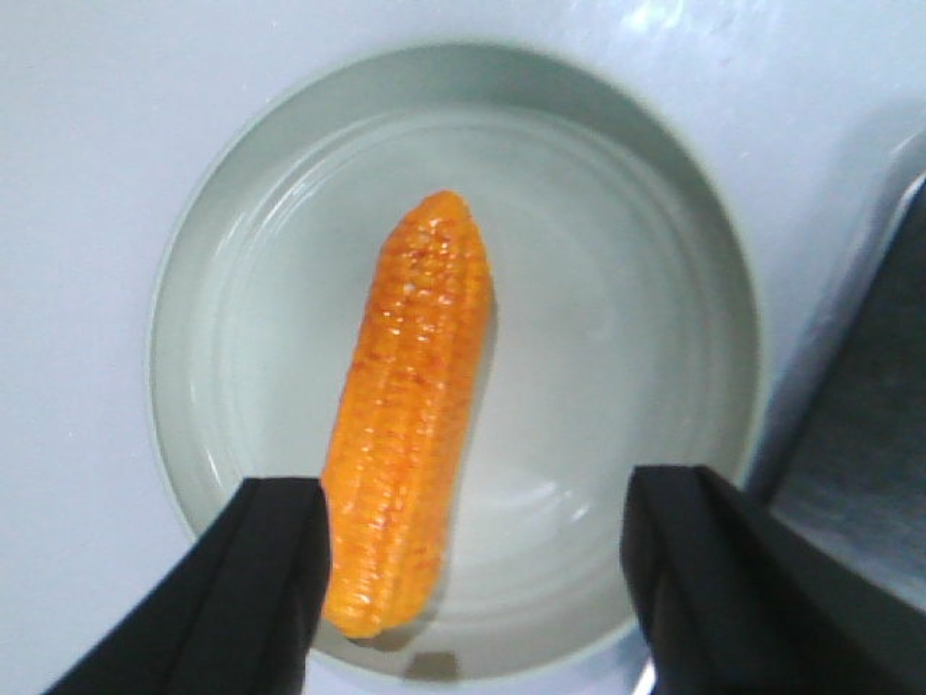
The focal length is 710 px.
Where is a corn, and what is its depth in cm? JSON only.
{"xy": [402, 413], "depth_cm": 19.9}
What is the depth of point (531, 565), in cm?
22.6
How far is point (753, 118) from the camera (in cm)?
21.9
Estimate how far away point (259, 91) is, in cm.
26.1
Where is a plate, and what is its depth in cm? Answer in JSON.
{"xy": [622, 362], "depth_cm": 22.3}
